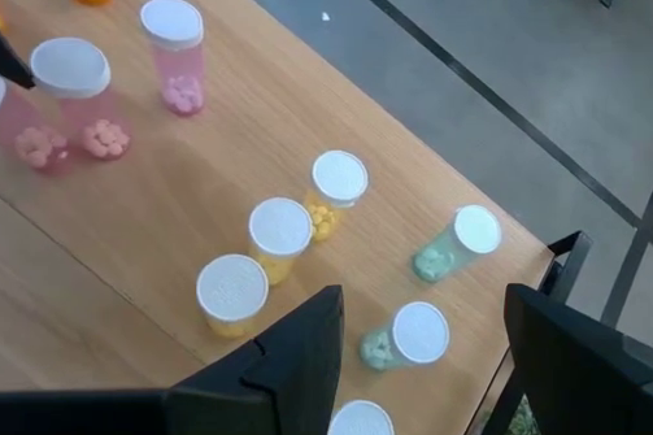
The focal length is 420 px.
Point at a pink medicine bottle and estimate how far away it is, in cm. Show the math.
Pixel: (170, 16)
Edges: (155, 62), (201, 49)
Apparent size = √((201 − 155)² + (62 − 49)²) = 48 px
Actual size ≈ 2.4 cm
Depth = focal length × actual size / apparent size = 420 × 2.4 / 48 = 21.0 cm
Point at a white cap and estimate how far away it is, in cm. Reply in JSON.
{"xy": [69, 64], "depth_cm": 17.3}
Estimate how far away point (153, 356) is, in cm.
19.8
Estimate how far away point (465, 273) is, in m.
0.27
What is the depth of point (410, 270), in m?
0.26
